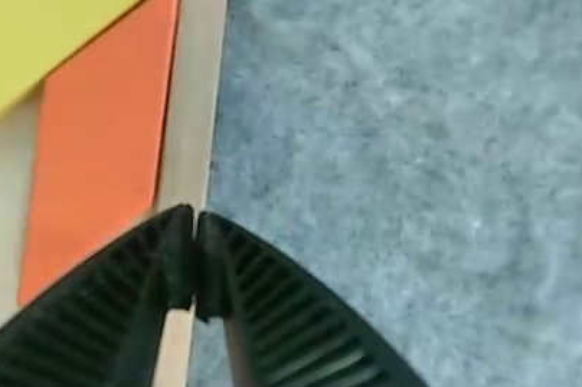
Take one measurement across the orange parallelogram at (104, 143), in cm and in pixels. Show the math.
Actual span ≈ 2.5 cm
Endpoints: (37, 135), (160, 150)
Span in the image = √((160 - 37)² + (150 - 135)²) = 124 px
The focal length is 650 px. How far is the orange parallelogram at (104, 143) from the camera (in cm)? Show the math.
Distance = focal length × actual span / span in the image = 650 × 2.5 / 124 = 13.1 cm
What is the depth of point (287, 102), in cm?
14.5
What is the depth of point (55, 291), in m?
0.10
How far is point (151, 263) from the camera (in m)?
0.10
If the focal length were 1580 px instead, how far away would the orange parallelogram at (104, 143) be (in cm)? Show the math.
Distance = focal length × actual span / span in the image = 1580 × 2.5 / 124 = 31.9 cm
